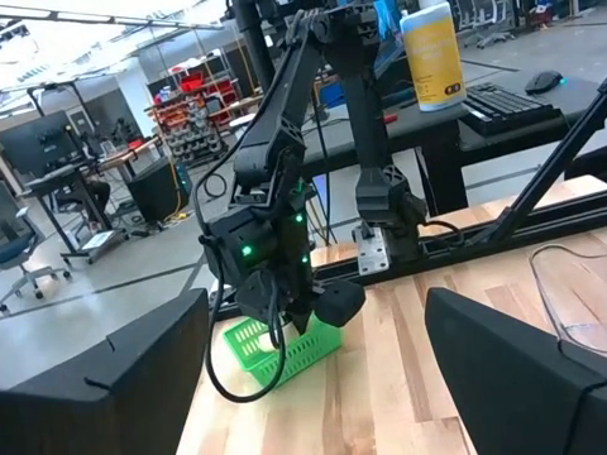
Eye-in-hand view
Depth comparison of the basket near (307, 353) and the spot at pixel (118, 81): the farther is the spot at pixel (118, 81).
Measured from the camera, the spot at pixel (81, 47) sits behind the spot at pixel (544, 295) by 416.7 cm.
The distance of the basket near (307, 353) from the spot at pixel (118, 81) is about 537.6 cm.
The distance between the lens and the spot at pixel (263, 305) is 47.1 cm.
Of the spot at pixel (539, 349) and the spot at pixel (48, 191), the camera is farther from the spot at pixel (48, 191).
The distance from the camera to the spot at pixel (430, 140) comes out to 94.1 cm.
